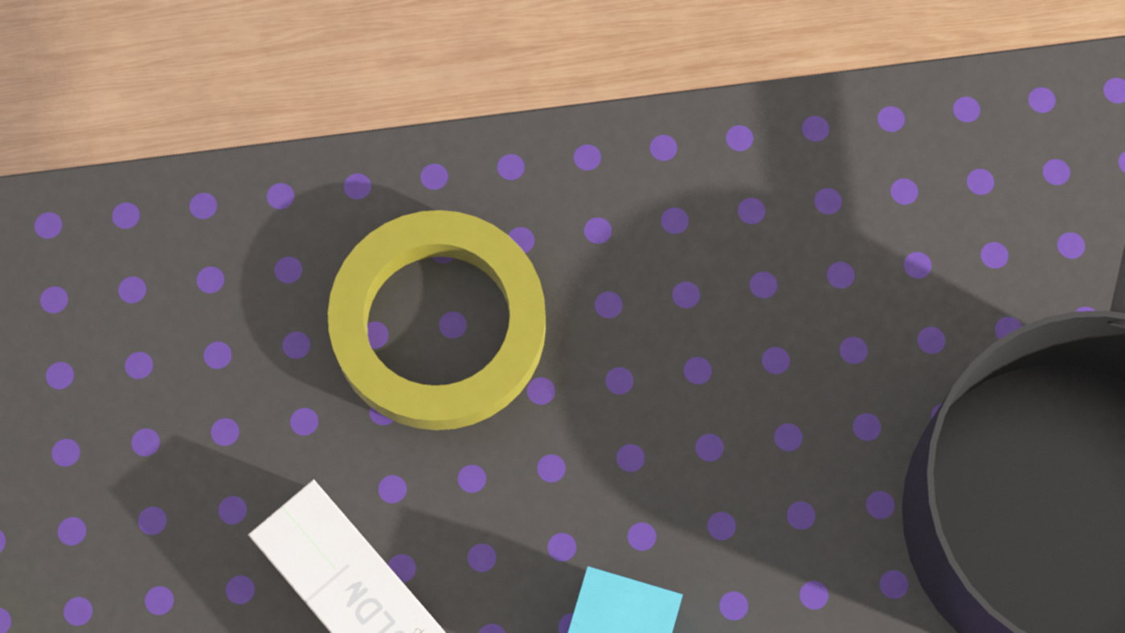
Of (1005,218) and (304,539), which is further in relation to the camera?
(1005,218)

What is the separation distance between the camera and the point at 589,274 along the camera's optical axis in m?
1.15

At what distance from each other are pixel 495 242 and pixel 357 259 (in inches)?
2.86

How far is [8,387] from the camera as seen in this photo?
113.7cm

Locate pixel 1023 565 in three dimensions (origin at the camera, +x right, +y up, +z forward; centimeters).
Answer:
(23.6, -12.7, 111.0)

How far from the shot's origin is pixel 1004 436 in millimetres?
1127

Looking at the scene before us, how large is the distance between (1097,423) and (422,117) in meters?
1.08

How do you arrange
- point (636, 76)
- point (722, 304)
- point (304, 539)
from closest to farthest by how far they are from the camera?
point (304, 539), point (722, 304), point (636, 76)

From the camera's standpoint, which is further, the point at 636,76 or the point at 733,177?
the point at 636,76

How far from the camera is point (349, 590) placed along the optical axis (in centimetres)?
107.3

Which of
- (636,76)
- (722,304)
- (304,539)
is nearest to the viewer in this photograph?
(304,539)

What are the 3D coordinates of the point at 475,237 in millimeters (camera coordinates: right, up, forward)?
(-46, 41, 1133)

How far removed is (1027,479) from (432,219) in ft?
1.10

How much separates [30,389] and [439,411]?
21.8cm

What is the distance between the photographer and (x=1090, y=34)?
2.12 meters

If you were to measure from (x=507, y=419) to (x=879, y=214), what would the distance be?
8.98 inches

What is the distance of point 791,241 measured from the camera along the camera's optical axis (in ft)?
3.80

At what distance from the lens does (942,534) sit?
1.02 metres

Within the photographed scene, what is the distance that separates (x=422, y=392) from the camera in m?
1.11

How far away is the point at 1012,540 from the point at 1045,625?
0.151ft

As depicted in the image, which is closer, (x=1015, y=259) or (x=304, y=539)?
(x=304, y=539)

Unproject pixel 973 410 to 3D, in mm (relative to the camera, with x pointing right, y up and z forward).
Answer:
(214, -49, 1130)

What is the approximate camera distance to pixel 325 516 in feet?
3.55
